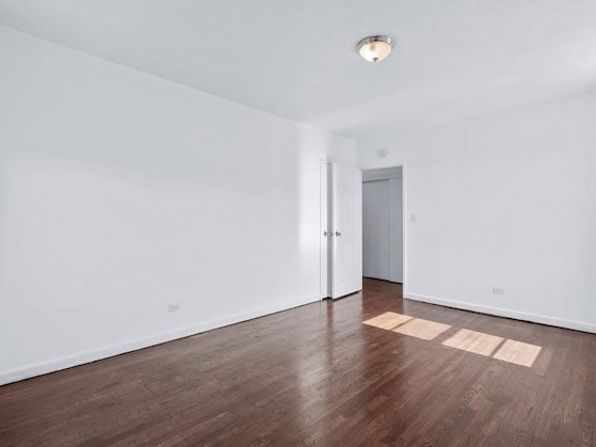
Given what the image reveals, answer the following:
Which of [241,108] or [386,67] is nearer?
[386,67]

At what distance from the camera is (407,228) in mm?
5220

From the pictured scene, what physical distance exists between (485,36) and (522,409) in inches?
107

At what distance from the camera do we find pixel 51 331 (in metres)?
2.74

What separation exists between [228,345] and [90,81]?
2.77 m

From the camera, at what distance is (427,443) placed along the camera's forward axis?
72.6 inches

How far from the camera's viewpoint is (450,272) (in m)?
4.76

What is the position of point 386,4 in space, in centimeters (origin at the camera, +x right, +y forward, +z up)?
(59, 218, 145)

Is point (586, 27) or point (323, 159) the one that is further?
point (323, 159)

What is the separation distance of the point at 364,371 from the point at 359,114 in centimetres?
320

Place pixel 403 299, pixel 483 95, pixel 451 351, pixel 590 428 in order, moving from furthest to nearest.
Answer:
pixel 403 299 > pixel 483 95 > pixel 451 351 > pixel 590 428

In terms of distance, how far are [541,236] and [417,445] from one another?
3.32 metres

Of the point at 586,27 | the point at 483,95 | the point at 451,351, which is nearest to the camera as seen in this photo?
the point at 586,27

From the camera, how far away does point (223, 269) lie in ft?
12.8

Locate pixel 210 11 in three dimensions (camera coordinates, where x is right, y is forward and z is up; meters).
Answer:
(-0.60, 2.29, 1.47)

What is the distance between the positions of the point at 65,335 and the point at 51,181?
1302 millimetres

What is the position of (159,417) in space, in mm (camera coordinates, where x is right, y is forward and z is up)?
(-897, 2128, -1259)

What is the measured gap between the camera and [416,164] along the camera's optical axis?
5.11 meters

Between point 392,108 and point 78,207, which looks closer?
point 78,207

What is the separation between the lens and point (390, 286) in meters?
6.32

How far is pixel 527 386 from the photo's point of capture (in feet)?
8.03

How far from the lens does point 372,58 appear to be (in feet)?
8.89

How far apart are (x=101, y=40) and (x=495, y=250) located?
16.0 ft
